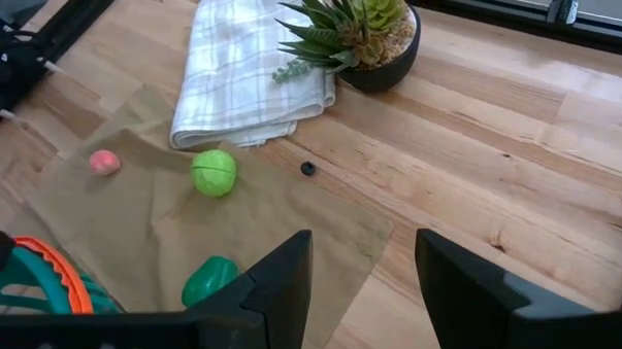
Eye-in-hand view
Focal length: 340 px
After going 0.2 m forward, am I still short of the cloth at 241,109? yep
How far forward is the light green ball at 214,164, measured from the fingertips along where the gripper points in m? Just the number. 0.249
Current distance from fingertips to the tiny dark ball at 307,168 in m? Just the number. 0.262
Where is the cloth at 241,109 left-right relative to the gripper fingers, and how far in m? Just the number. Count right as positive. -0.123
Left of the end effector or right of it, where's the light green ball at 214,164? left
